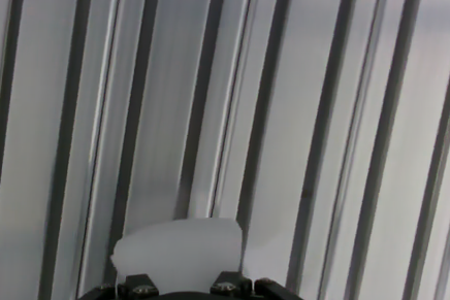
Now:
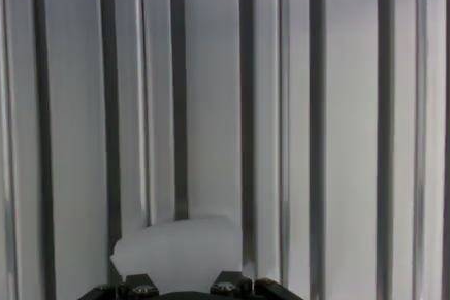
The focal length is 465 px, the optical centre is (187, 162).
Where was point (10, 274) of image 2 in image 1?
[89, 188]
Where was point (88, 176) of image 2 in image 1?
[171, 105]
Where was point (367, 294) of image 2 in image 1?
[402, 235]
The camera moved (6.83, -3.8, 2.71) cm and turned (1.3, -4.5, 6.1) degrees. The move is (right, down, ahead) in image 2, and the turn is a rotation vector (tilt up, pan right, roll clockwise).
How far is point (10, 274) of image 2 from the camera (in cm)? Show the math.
Same point in image 1: (89, 188)
Lens distortion: small
Without the rotation = (89, 188) rotated by (-1.3, 4.5, -6.1) degrees = (130, 206)
Parallax in x = 130 - 10 = 120 px
Pixels from centre = 130 - 187 = -57 px
Depth = (focal length × move right - pixels from centre × move ahead) / parallax = (465 × 6.83 - (-57) × 2.71) / 120 = (3175.95 - (-154.47)) / 120 = 3330.42 / 120 = 27.8 cm
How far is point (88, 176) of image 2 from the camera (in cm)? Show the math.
Same point in image 1: (171, 105)
Lens distortion: small
Without the rotation = (171, 105) rotated by (-1.3, 4.5, -6.1) degrees = (202, 116)
Parallax in x = 202 - 88 = 114 px
Pixels from centre = 202 - 187 = 15 px
Depth = (focal length × move right - pixels from centre × move ahead) / parallax = (465 × 6.83 - 15 × 2.71) / 114 = (3175.95 - 40.65) / 114 = 3135.3 / 114 = 27.5 cm
